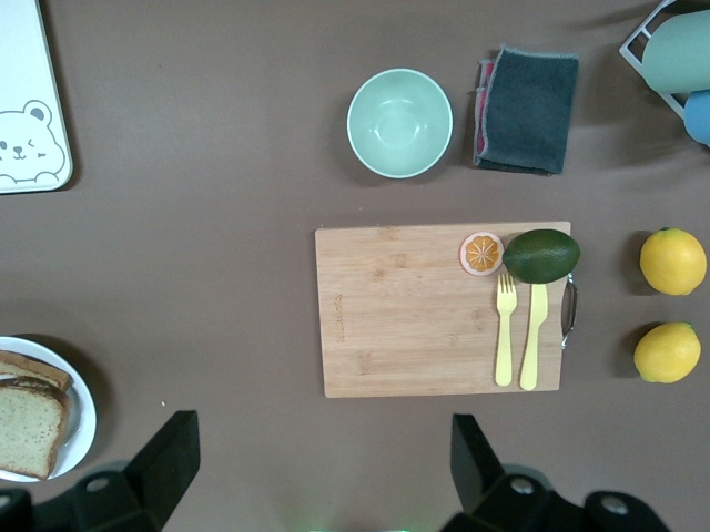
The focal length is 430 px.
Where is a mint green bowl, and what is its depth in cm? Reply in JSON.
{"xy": [401, 121], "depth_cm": 52.5}
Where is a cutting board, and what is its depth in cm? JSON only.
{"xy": [411, 321], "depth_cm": 57.6}
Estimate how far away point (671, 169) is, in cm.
54.4
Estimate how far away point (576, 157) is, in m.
0.543
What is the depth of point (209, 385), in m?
0.617
